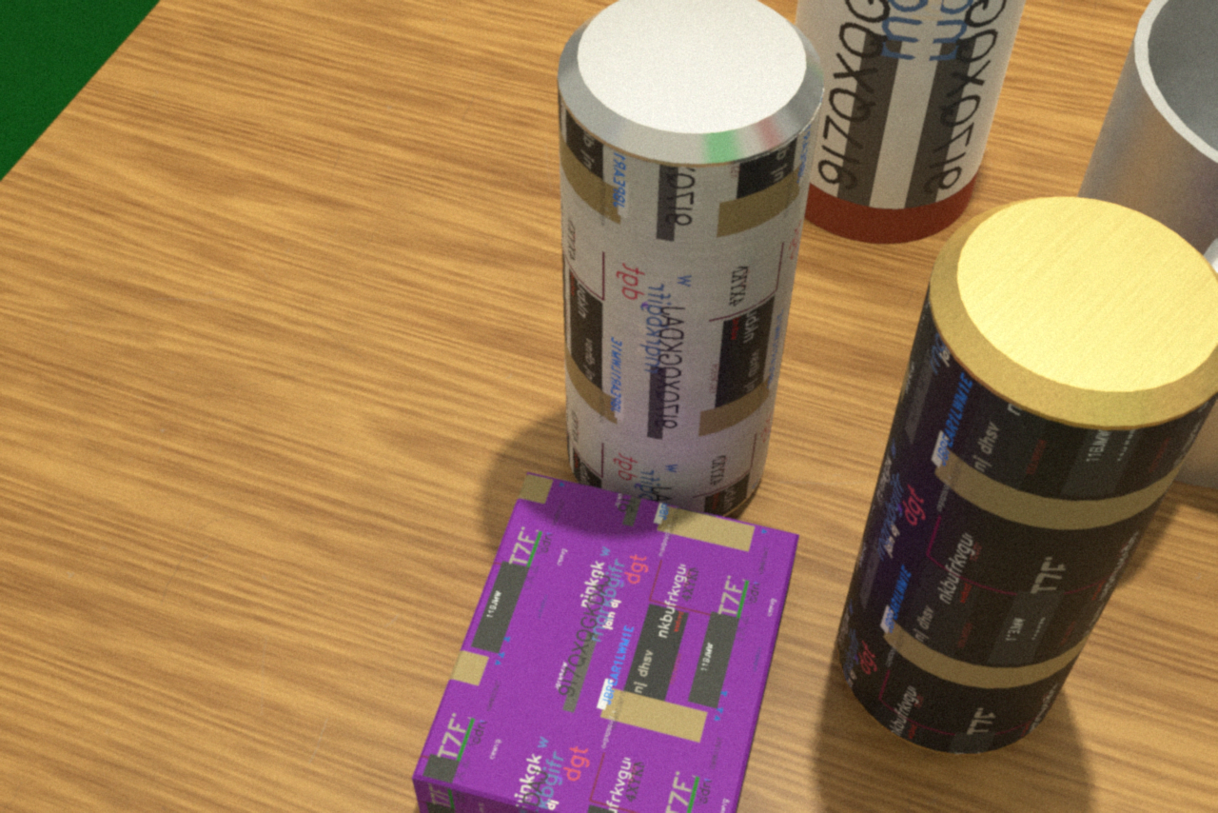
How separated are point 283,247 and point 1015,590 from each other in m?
0.25

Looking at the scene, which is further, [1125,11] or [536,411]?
[1125,11]

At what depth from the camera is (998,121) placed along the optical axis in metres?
0.48

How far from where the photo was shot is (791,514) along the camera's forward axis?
386mm

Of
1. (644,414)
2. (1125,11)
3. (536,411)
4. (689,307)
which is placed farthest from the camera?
(1125,11)

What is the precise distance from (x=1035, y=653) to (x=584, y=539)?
0.347ft

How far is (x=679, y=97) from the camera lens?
0.930 ft

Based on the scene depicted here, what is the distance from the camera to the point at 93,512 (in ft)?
1.26

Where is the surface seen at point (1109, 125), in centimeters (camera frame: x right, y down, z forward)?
(12.2, -6.9, 36.0)

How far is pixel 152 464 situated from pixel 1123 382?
25.7cm

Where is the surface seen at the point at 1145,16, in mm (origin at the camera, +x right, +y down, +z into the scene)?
(128, -93, 352)

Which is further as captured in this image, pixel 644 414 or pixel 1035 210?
pixel 644 414

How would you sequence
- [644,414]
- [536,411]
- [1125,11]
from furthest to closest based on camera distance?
1. [1125,11]
2. [536,411]
3. [644,414]

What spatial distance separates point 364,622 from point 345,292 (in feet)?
0.36

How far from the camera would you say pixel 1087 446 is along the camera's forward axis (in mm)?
245

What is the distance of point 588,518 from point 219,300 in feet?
0.48

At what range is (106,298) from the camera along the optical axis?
0.43m

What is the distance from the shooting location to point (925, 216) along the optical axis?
439mm

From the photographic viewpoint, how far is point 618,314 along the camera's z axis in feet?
1.04

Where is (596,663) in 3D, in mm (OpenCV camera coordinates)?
(-3, 57, 329)

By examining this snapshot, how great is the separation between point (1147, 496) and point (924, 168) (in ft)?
0.59

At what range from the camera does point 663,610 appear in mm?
337
